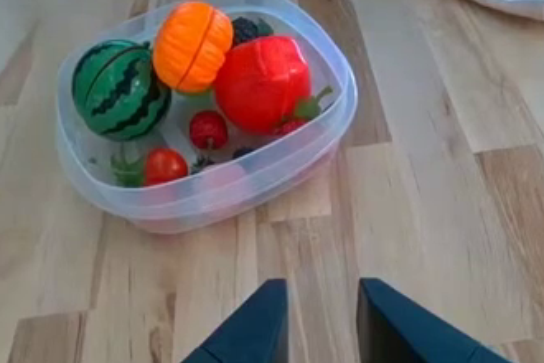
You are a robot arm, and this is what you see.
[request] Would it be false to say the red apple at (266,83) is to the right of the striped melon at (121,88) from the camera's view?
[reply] no
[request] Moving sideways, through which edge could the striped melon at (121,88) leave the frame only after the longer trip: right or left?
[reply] right
